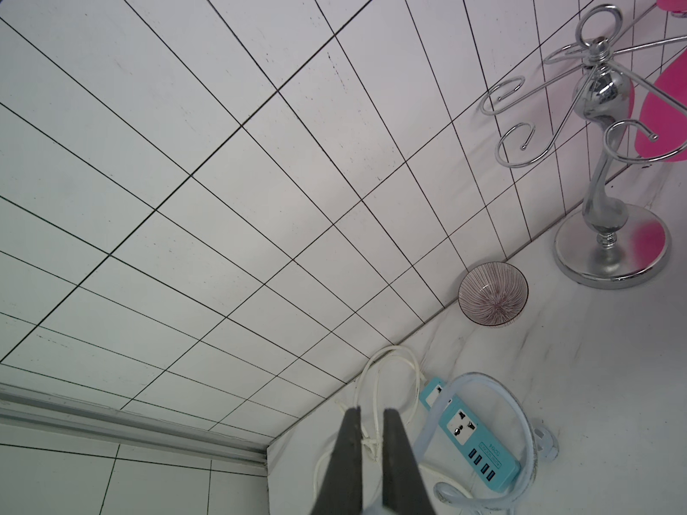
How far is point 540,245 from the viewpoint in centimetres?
49.9

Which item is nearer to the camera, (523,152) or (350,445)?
(350,445)

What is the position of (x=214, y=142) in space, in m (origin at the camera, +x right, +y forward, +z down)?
(-0.136, 0.324, -0.115)

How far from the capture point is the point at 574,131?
42.2 cm

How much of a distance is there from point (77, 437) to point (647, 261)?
859 millimetres

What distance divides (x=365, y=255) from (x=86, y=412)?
0.472m

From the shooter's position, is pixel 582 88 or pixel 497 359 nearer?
pixel 582 88

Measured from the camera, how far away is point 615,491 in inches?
11.88

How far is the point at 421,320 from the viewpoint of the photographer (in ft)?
1.906

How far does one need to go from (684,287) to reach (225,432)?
0.806 m

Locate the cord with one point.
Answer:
(528, 445)

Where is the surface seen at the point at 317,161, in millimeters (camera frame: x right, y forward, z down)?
(-29, 360, -110)

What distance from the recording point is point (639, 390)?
0.329 m

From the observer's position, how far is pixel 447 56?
0.326 m

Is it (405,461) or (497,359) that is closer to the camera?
(405,461)

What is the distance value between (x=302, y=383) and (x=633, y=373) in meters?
0.529

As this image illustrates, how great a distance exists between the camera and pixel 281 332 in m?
0.504

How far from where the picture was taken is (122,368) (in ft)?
1.508
